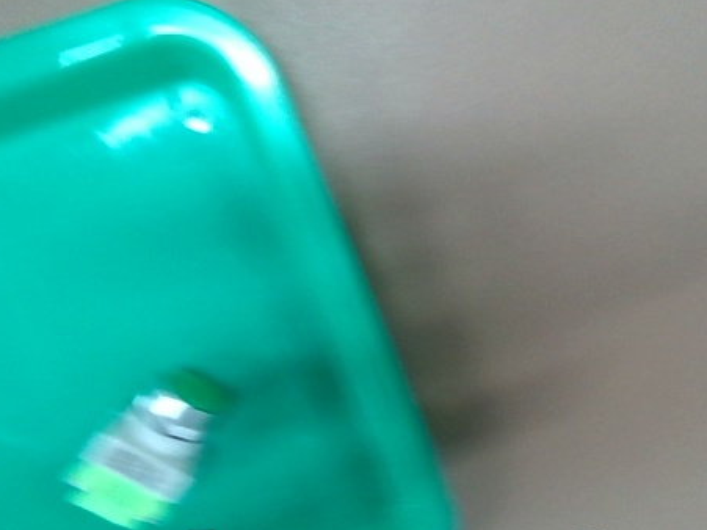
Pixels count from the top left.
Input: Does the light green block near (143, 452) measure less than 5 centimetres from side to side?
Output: yes
